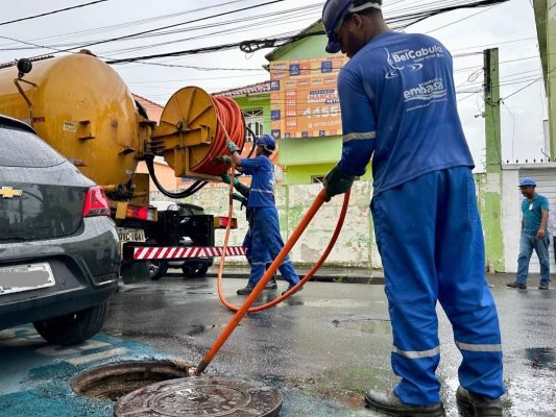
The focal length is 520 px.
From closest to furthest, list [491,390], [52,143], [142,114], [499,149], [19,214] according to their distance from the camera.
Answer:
[491,390]
[19,214]
[52,143]
[142,114]
[499,149]

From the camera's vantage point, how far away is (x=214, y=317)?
16.7 ft

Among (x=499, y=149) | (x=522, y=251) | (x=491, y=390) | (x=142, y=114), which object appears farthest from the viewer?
(x=499, y=149)

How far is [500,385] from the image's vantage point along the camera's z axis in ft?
7.68

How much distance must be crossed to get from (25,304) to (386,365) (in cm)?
218

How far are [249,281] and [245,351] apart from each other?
3.04 m

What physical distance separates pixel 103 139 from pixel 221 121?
56.4 inches

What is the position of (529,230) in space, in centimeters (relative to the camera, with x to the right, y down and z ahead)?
(414, 37, 859)

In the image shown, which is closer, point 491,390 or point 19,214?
point 491,390

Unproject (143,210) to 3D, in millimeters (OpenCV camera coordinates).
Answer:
(-1545, 18, 5923)

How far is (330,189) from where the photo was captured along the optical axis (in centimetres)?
280

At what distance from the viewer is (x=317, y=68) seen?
1979 centimetres

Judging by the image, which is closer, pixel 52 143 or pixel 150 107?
pixel 52 143

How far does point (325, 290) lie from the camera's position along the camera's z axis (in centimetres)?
781

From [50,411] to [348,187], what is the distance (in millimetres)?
1877

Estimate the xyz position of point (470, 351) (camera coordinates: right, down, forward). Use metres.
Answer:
(0.87, 0.65, 2.36)

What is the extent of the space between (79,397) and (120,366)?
1.75ft

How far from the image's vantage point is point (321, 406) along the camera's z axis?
2554 millimetres

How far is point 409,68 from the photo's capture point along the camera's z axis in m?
2.46

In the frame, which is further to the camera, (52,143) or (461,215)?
(52,143)

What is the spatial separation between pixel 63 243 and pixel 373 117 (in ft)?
6.18

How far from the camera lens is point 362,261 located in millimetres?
11765

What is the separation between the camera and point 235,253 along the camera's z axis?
327 inches
